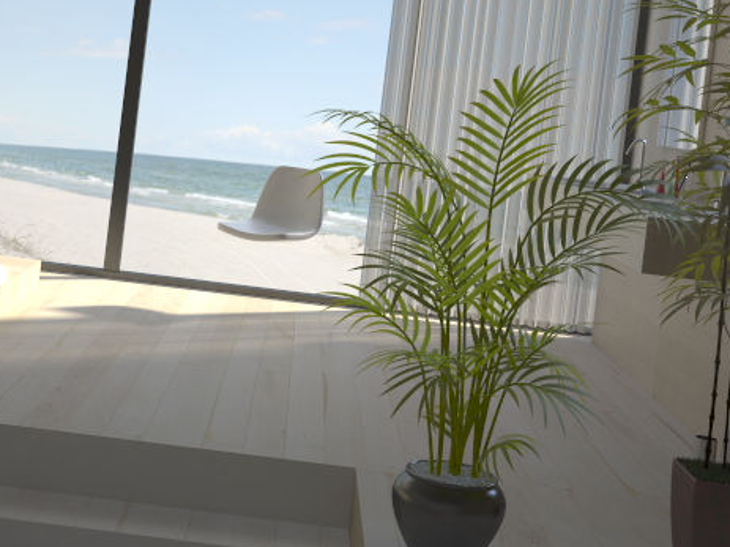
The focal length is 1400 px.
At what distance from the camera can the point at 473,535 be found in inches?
125

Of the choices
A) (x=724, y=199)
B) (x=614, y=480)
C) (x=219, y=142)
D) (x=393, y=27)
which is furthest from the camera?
(x=219, y=142)

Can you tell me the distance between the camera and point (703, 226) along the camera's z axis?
10.7ft

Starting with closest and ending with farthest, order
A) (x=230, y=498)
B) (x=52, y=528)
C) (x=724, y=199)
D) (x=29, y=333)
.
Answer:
(x=724, y=199) → (x=52, y=528) → (x=230, y=498) → (x=29, y=333)

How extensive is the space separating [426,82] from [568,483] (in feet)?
9.88

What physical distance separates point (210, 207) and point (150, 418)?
13.0 meters

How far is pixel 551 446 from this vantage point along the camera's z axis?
4599mm

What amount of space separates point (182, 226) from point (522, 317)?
10.7m

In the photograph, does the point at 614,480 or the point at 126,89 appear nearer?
the point at 614,480

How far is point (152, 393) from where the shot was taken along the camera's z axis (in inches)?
181

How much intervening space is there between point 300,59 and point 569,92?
413 inches

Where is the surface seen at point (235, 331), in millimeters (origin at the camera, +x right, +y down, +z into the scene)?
(-544, 241, 5908)

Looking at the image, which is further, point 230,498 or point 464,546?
point 230,498

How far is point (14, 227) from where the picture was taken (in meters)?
16.7

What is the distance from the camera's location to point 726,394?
4751 mm

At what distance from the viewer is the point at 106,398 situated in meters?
4.44

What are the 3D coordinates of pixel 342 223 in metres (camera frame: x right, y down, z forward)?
(-0.27, -0.62, 17.21)

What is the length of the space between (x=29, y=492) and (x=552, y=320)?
3.54 metres

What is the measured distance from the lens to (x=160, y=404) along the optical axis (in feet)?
14.6

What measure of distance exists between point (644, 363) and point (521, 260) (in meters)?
2.69

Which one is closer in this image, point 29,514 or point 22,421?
point 29,514

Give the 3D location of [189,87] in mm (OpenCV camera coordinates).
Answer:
(-2146, -2269, 16917)

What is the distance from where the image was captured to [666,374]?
5.49 metres
